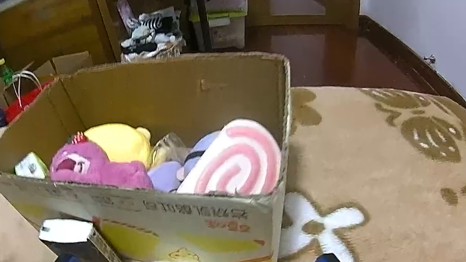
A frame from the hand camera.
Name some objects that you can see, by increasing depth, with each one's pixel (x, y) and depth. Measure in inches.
1. pink swirl plush: [244, 158], 6.9 in
2. pink swirl plush: [81, 160], 8.4 in
3. lavender plush toy: [167, 176], 9.7 in
4. yellow plush toy: [122, 142], 10.7 in
5. red gift bag: [23, 101], 34.1 in

